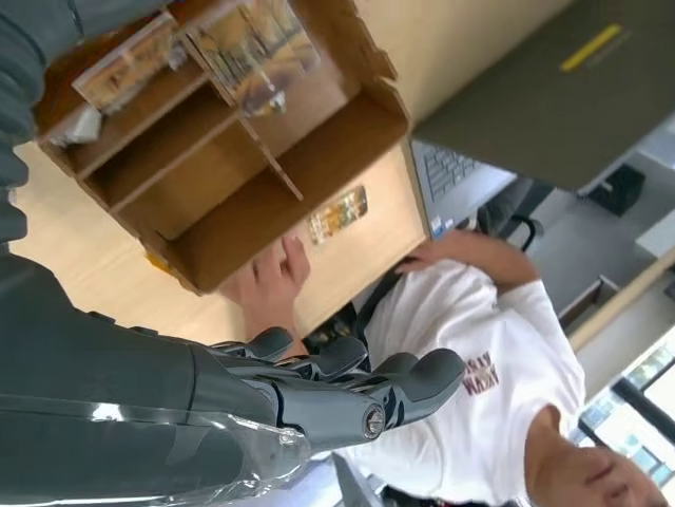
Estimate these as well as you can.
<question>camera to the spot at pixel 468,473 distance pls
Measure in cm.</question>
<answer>The distance between the lens and the spot at pixel 468,473 is 76.7 centimetres.</answer>
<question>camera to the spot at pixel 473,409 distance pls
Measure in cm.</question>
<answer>The distance between the lens and the spot at pixel 473,409 is 77.5 centimetres.</answer>
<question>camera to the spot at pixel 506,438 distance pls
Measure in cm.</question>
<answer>The distance between the lens and the spot at pixel 506,438 is 77.1 centimetres.</answer>
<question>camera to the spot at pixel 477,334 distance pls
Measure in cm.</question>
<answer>The distance between the lens and the spot at pixel 477,334 is 81.6 centimetres.</answer>
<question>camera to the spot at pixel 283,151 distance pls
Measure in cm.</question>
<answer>The distance between the lens and the spot at pixel 283,151 is 49.0 centimetres.</answer>
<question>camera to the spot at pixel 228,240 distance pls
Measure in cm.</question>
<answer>The distance between the lens and the spot at pixel 228,240 is 46.4 centimetres.</answer>
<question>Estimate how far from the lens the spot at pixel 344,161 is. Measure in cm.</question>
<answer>From the viewpoint of this photo, the spot at pixel 344,161 is 45.8 centimetres away.</answer>
